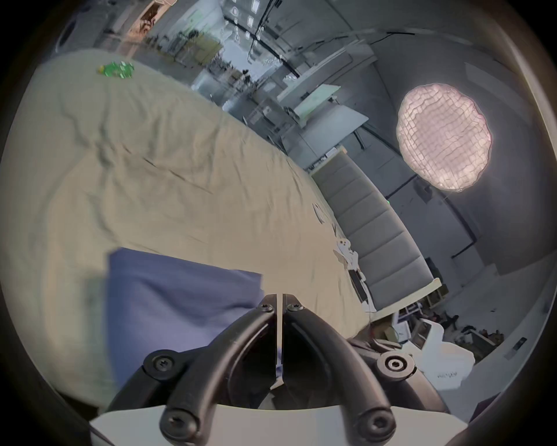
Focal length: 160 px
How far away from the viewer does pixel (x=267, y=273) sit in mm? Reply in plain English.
From the lens, pixel (x=267, y=273) is about 332 mm away.

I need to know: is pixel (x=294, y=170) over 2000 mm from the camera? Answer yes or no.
No.

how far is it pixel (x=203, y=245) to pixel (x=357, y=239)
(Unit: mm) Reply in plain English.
The 3D distance between pixel (x=203, y=245) and pixel (x=357, y=239) comes to 899 mm.

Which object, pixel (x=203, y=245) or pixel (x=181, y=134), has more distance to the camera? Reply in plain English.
In this photo, of pixel (x=203, y=245) and pixel (x=181, y=134), the more distant one is pixel (x=181, y=134).

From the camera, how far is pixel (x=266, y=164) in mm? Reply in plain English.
The camera's distance to pixel (x=266, y=164) comes out to 715 mm.

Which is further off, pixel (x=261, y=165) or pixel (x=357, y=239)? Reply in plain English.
Of pixel (x=261, y=165) and pixel (x=357, y=239), the more distant from the viewpoint is pixel (x=357, y=239).

